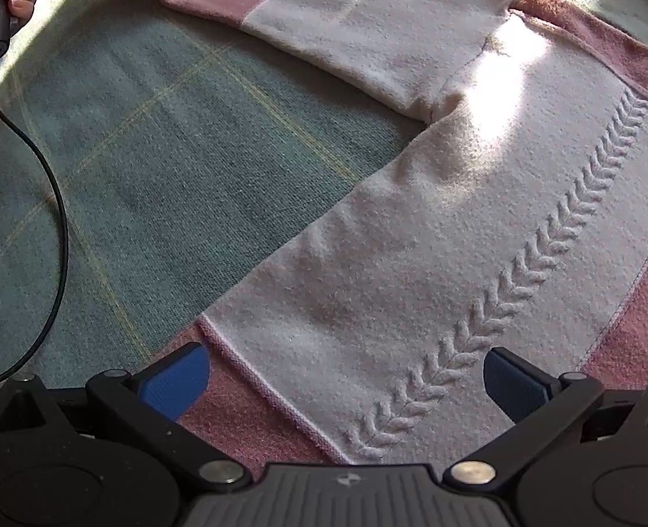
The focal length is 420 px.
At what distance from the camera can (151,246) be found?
0.240 m

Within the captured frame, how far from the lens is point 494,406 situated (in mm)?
182

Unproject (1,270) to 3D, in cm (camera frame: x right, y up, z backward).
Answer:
(-24.2, -0.8, -25.3)

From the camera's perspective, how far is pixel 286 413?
198 millimetres

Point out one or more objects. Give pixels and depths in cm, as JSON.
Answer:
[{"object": "grey-green checked blanket", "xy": [145, 177], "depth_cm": 25.5}]

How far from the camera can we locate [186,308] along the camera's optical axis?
225mm

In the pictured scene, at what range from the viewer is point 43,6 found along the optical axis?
0.352 metres

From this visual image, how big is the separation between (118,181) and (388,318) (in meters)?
0.194

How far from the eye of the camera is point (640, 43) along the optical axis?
0.229 metres

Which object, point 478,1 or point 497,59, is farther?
point 478,1

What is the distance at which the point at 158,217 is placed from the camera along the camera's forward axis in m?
0.245

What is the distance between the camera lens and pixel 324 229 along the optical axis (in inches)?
8.54

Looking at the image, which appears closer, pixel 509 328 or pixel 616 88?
pixel 509 328

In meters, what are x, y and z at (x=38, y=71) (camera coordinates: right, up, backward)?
(-0.280, 0.181, -0.313)

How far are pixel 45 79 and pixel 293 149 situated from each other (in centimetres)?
27.1

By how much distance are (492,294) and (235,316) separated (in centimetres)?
12.9

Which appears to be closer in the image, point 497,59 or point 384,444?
point 384,444

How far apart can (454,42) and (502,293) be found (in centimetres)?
16.9
